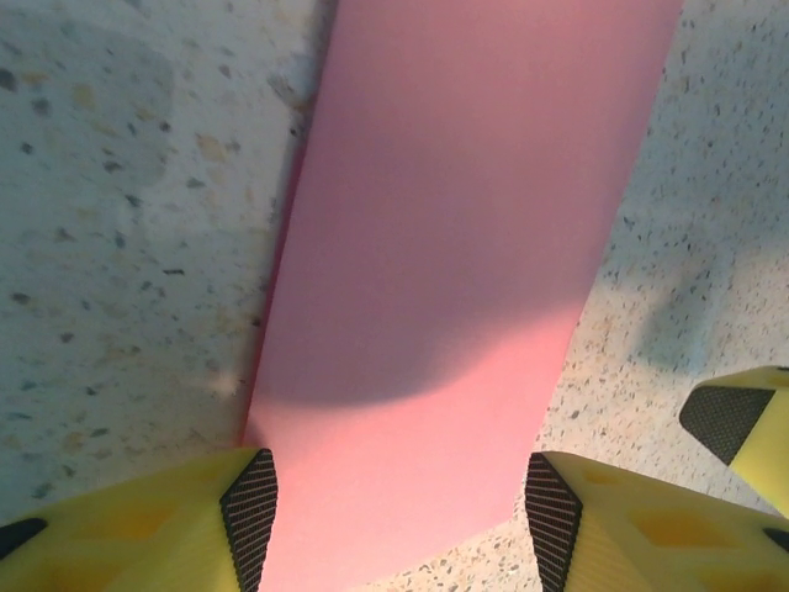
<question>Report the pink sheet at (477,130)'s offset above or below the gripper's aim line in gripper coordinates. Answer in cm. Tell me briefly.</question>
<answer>Shift 5.7 centimetres up.</answer>
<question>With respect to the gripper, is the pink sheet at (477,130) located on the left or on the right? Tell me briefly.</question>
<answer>Going by the photo, right.</answer>
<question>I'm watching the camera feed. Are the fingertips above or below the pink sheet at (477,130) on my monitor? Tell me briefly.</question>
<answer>The fingertips appear below the pink sheet at (477,130) in the photo.</answer>
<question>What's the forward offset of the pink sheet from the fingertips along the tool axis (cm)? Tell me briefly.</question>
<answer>Close to 4.3 centimetres.</answer>
